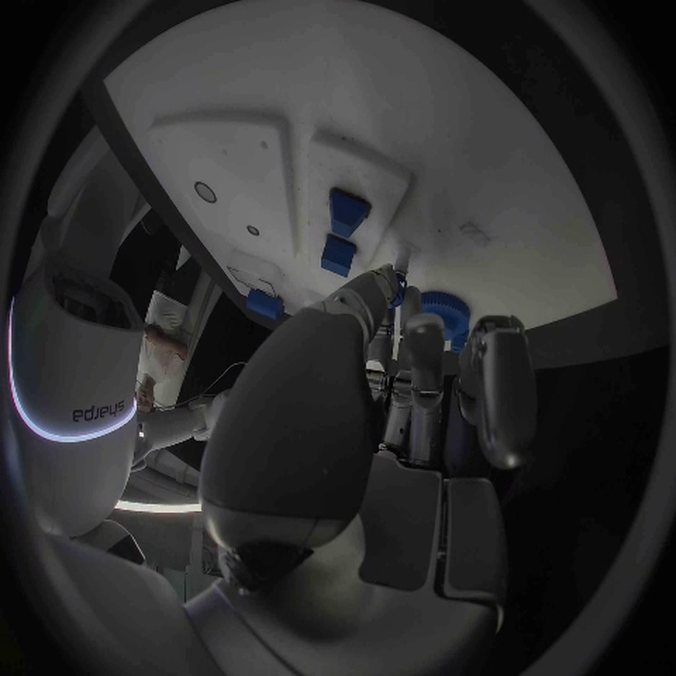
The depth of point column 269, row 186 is 106 mm.
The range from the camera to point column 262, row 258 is 216 mm.
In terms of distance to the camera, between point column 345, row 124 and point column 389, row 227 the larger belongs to point column 389, row 227.
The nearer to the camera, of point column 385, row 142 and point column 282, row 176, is point column 385, row 142.
